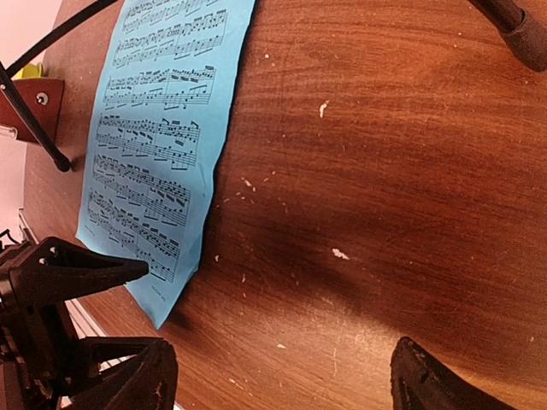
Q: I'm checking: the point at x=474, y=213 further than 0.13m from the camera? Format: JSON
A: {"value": false}
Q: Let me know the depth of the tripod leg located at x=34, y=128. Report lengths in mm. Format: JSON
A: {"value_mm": 219}
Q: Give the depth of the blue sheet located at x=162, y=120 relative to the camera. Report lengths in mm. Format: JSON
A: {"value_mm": 195}
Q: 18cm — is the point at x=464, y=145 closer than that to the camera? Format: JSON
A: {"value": true}
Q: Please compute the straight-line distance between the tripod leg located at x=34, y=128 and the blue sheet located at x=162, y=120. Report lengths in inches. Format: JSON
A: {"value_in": 6.6}
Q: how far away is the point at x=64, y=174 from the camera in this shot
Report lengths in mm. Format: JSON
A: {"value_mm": 318}
